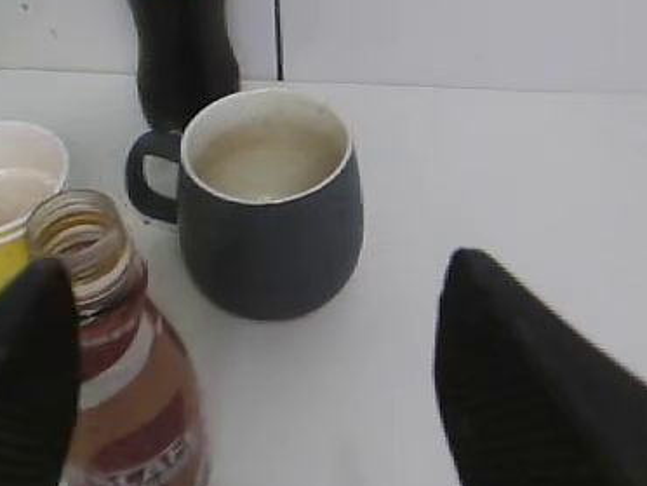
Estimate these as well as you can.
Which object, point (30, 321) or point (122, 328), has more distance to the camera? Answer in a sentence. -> Of the pair point (30, 321) and point (122, 328), the one farther out is point (122, 328).
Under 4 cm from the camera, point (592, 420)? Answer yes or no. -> no
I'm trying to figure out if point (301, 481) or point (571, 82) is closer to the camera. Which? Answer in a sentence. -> Between point (301, 481) and point (571, 82), the one more in the foreground is point (301, 481).
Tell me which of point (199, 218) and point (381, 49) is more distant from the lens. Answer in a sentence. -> Between point (381, 49) and point (199, 218), the one that lies farther from the camera is point (381, 49).
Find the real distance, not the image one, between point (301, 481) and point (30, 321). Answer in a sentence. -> The distance separating point (301, 481) and point (30, 321) is roughly 27.6 cm.
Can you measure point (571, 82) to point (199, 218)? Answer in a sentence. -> The actual distance between point (571, 82) and point (199, 218) is close to 26.1 cm.
